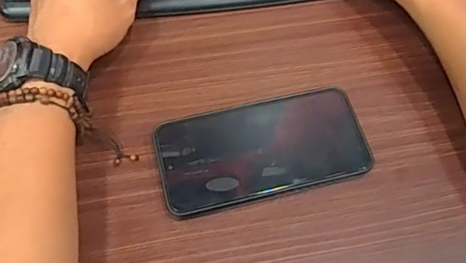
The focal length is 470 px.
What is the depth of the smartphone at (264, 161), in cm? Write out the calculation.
Opposite edges: (159, 173), (359, 125)
True size parallel to the image plane: about 16.4 cm
Apparent size = sqrt((359 - 159)^2 + (173 - 125)^2) = 206 px
Depth = focal length * true size / apparent size = 470 * 16.4 / 206 = 37.4 cm
